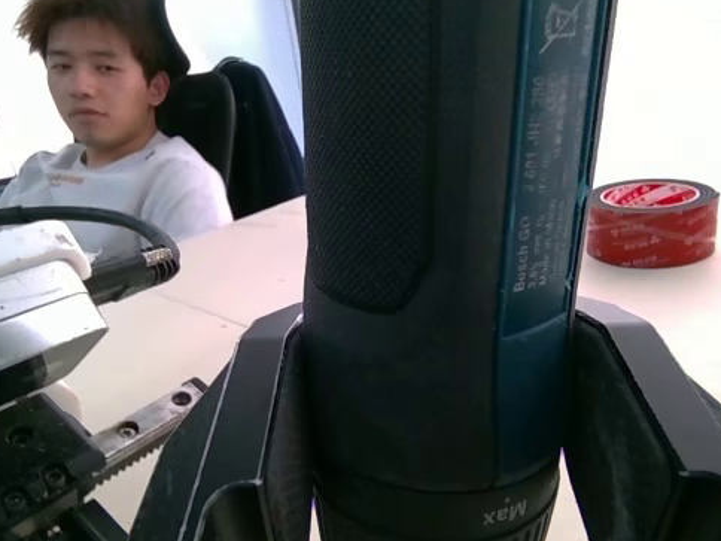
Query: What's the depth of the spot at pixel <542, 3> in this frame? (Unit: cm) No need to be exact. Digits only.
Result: 6
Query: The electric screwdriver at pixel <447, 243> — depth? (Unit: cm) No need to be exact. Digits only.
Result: 6
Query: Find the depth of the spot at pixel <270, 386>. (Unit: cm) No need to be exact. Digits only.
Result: 7
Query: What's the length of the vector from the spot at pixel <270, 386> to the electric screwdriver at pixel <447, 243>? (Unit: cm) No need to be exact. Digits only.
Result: 3
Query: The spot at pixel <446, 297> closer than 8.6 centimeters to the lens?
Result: Yes.
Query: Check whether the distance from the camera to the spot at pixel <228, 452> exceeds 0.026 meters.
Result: Yes.
